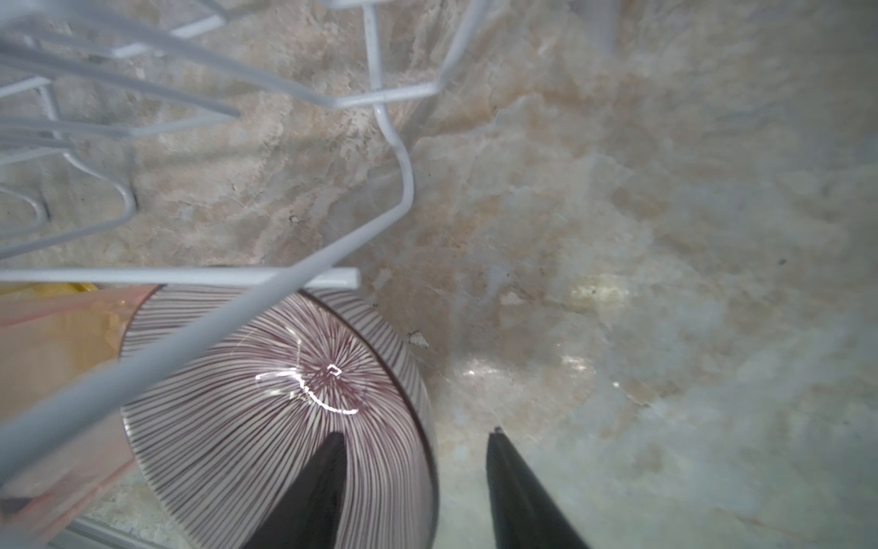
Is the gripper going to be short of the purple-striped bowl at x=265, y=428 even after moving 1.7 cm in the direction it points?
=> Yes.
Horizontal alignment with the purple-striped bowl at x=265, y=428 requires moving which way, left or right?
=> left
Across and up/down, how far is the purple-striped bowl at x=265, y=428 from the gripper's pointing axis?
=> Left: 6.4 cm, then down: 3.0 cm.
